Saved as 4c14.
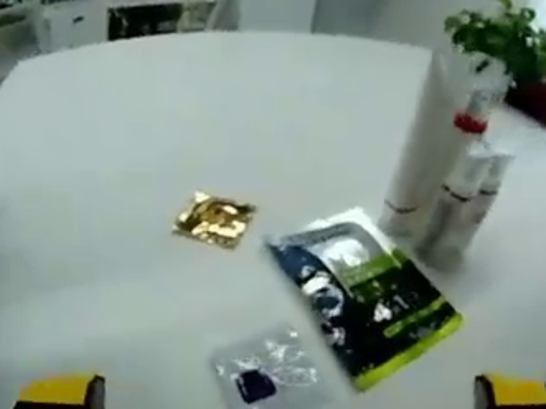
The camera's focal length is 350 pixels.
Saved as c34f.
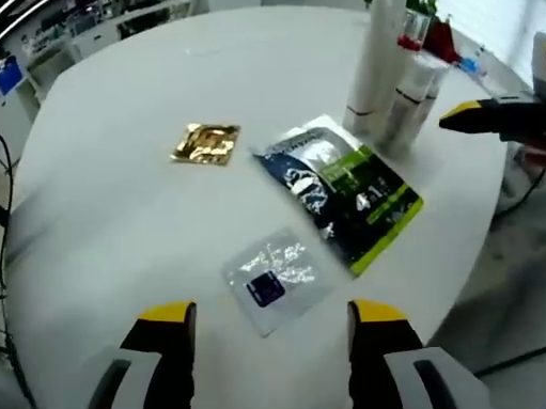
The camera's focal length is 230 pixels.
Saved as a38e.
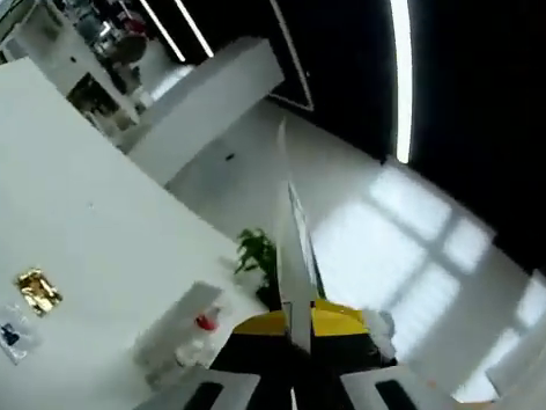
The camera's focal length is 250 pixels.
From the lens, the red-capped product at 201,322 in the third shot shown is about 0.320 metres away.
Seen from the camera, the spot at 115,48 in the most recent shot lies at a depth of 2.572 metres.
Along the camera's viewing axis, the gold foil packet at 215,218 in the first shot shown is 0.334 metres out.
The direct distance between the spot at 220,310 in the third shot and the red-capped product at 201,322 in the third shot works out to 0.035 metres.
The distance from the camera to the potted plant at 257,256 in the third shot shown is 1.134 metres.
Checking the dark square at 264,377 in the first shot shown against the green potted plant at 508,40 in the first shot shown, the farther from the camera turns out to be the green potted plant.
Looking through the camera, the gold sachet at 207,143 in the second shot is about 0.238 metres away.
